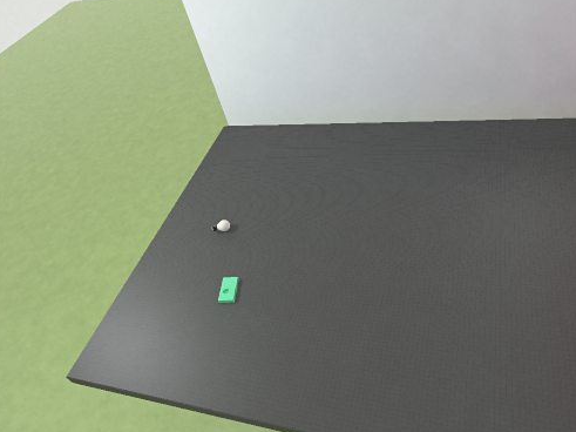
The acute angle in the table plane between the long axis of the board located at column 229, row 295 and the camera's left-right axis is 84°.
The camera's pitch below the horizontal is 43°.
